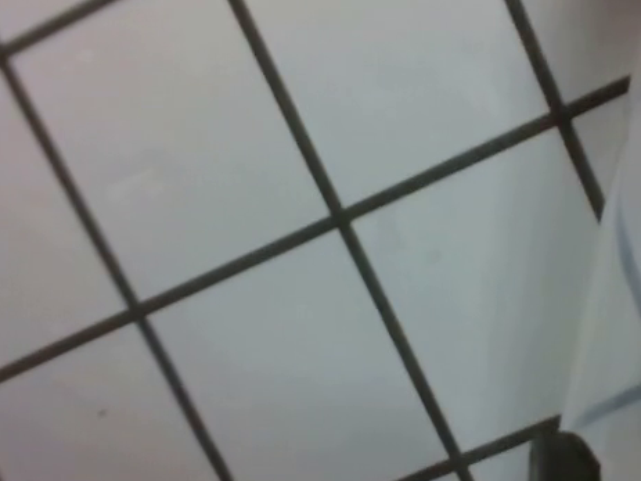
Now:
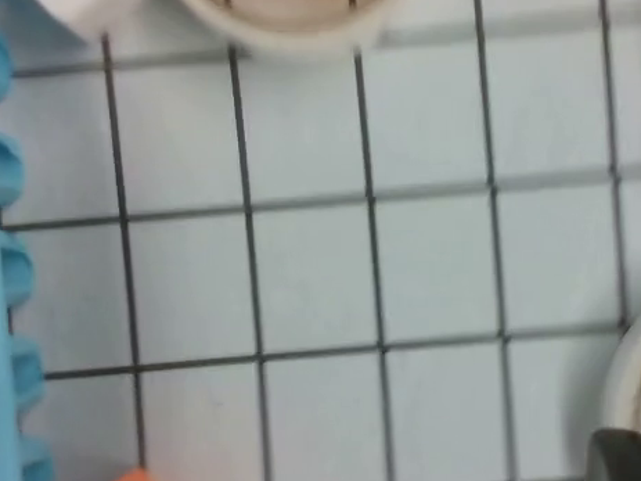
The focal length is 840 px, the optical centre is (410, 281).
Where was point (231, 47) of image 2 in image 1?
out of view
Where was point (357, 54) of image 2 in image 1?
out of view
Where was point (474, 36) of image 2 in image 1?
out of view
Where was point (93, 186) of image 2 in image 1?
out of view
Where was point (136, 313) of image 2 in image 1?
out of view
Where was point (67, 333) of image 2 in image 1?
out of view
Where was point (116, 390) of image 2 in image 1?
out of view
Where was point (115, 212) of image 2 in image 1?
out of view
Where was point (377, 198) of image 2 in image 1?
out of view
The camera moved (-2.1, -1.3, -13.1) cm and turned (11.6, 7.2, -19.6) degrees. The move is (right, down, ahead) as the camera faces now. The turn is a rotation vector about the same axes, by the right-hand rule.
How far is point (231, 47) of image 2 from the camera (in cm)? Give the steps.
In image 1: out of view, so can't triangulate
Depth ≈ 27.4 cm
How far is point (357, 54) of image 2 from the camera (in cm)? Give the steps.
In image 1: out of view, so can't triangulate
Depth ≈ 27.3 cm
